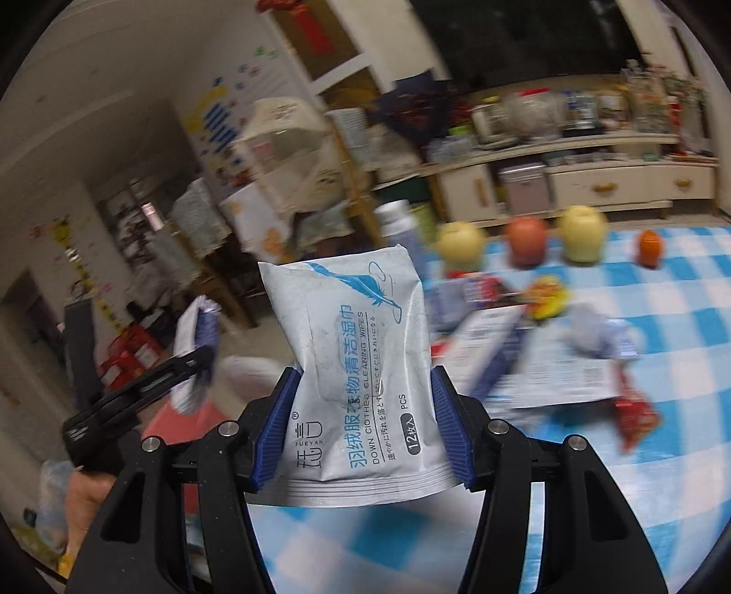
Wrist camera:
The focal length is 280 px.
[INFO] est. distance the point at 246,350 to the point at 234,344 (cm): 21.3
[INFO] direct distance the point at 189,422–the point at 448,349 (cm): 47.8
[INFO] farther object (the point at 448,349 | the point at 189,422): point at 189,422
